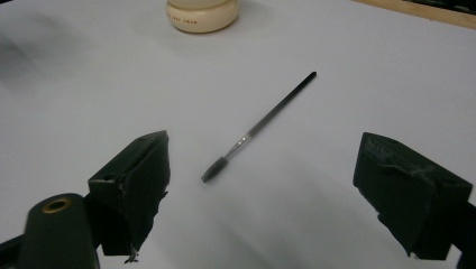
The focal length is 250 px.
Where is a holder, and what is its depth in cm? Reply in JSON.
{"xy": [203, 15], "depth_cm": 30.7}
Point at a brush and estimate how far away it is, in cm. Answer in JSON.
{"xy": [264, 119], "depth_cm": 22.6}
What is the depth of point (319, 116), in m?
0.23
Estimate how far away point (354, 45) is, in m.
0.30
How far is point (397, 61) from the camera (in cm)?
27.5
